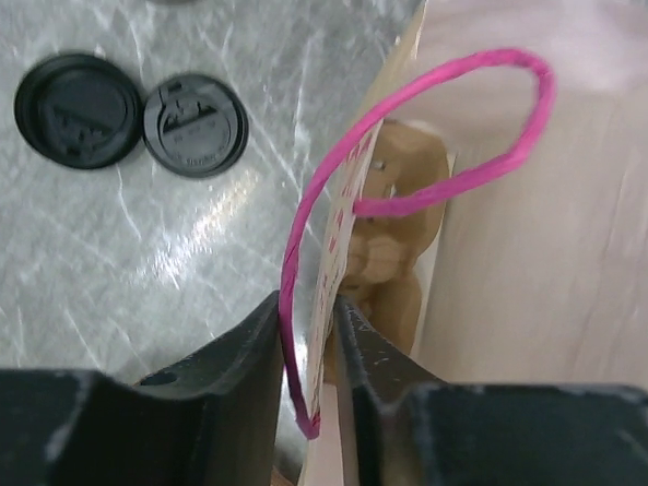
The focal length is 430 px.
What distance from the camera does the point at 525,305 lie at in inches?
8.99

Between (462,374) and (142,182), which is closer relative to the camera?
(462,374)

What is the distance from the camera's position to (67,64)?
1.123 ft

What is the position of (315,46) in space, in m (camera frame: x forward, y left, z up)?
(0.380, 0.008, 0.173)

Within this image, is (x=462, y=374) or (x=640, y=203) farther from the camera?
(x=462, y=374)

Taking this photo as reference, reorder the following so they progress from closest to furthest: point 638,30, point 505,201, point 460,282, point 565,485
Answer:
1. point 565,485
2. point 638,30
3. point 505,201
4. point 460,282

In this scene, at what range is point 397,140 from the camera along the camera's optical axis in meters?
0.335

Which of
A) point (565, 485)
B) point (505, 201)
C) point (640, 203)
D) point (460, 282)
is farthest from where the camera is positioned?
point (460, 282)

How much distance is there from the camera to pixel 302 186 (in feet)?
1.282

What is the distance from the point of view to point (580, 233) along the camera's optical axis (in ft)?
0.647

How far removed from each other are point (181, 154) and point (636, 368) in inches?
13.36

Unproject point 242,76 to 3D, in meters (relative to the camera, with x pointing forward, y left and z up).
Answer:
(0.377, 0.072, 0.145)

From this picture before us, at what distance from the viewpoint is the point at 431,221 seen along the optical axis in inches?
13.87

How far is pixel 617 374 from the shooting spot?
0.555ft

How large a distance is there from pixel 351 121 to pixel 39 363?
359 mm

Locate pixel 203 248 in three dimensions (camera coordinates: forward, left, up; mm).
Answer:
(389, 109, -5)

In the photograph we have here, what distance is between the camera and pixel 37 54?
36.2cm

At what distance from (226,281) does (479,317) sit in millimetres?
225

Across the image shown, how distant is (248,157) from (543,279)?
0.863 ft

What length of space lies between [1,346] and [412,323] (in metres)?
0.367

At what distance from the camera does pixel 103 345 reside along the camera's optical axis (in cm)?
39.0

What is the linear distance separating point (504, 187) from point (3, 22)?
16.34 inches

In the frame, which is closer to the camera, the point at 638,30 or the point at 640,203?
the point at 638,30
